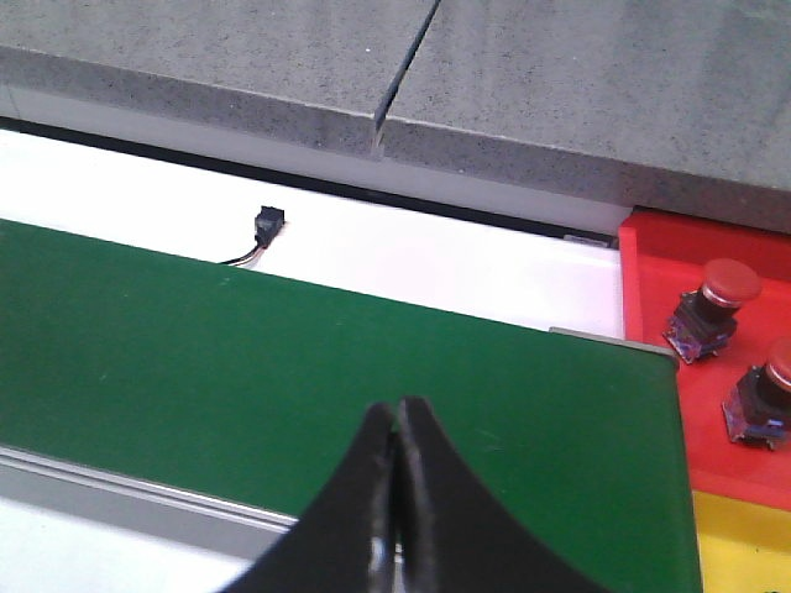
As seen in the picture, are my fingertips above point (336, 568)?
Yes.
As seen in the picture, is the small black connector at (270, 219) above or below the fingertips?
Above.
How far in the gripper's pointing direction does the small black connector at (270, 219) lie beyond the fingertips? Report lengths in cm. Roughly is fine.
41 centimetres.
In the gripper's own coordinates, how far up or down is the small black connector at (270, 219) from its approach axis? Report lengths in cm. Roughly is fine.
Down by 6 centimetres.
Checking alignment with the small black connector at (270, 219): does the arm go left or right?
Left.
